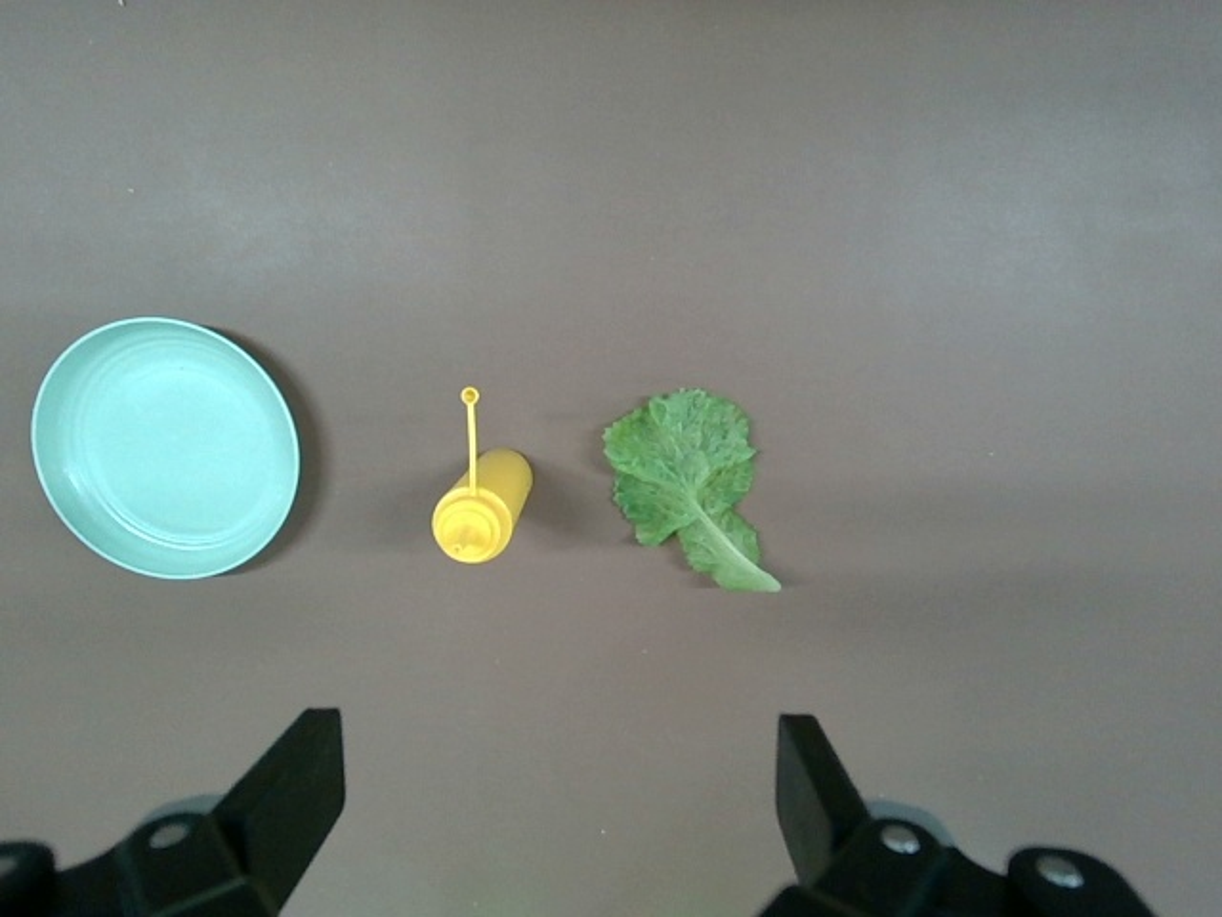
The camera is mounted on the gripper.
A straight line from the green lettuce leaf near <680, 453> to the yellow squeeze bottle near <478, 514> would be 0.19 m long.
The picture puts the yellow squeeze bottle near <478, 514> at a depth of 0.43 m.
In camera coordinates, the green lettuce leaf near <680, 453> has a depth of 0.56 m.
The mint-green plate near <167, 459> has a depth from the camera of 0.57 m.
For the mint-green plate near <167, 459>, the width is 0.20 m.
